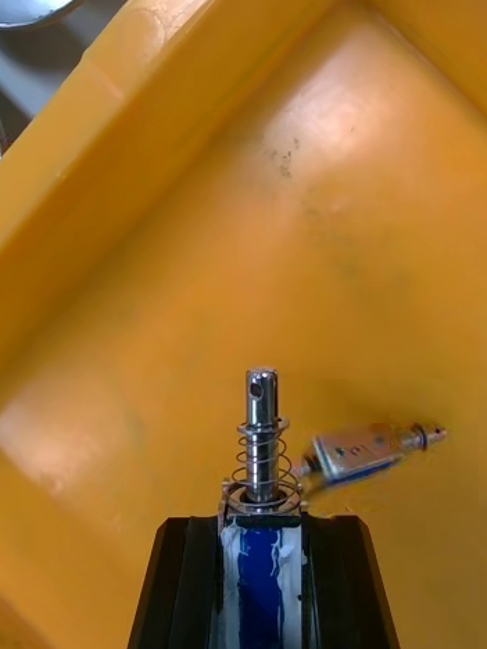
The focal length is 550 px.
What distance is the spot at pixel (400, 451) from the camera at, in inches? Round it. Just the number.
8

Which is the closer of the two, the spot at pixel (437, 642) or the spot at pixel (339, 50)?
spot at pixel (339, 50)

The spot at pixel (403, 515) — depth, in inches? Round it. Just the number.
8

How far does the camera sit from the spot at pixel (405, 537), in inches? Round it. Just the number.
8

Estimate the camera's range to the spot at pixel (142, 282). Give it in inches. Round it. Just the number.
8

